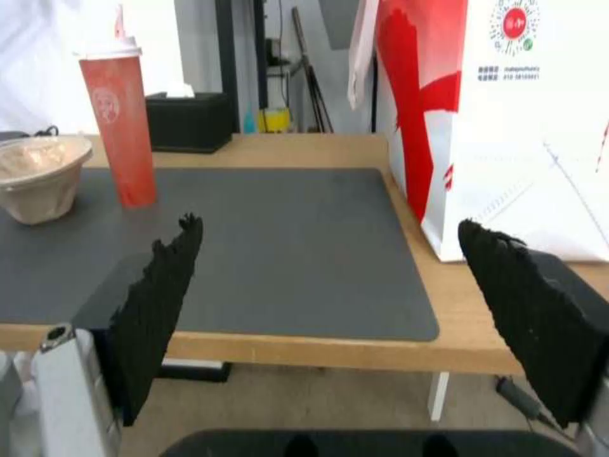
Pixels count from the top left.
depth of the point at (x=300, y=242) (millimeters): 415
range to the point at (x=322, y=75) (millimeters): 2863
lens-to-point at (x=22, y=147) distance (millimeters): 535
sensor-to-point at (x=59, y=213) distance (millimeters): 477
